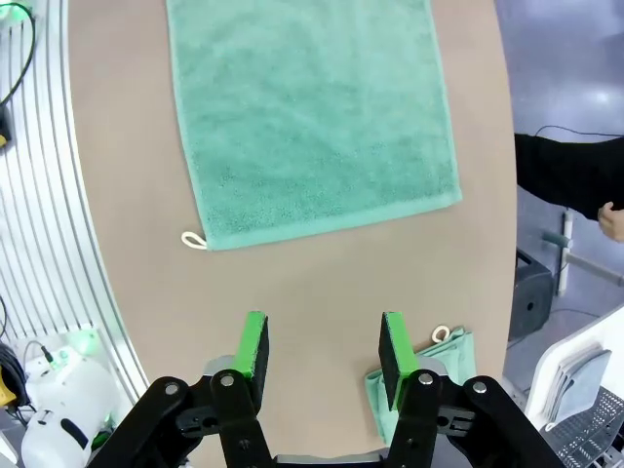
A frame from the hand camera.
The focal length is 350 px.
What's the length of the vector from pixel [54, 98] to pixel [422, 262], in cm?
about 64.6 cm

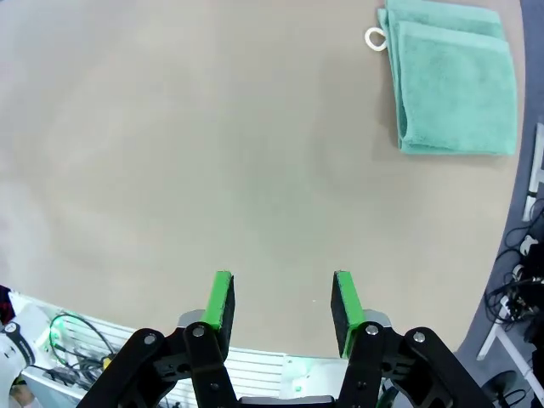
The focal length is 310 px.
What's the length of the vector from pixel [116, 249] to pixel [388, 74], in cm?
about 44.1 cm

